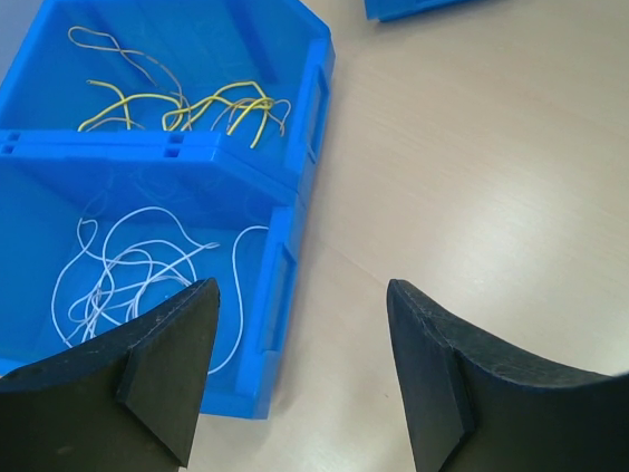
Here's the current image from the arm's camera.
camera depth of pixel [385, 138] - 372 millimetres
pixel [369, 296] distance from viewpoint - 325 millimetres
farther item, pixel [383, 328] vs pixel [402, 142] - pixel [402, 142]
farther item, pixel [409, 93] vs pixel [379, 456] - pixel [409, 93]
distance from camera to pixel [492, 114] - 357 millimetres
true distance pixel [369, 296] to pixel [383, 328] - 26 millimetres
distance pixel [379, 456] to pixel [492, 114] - 276 millimetres
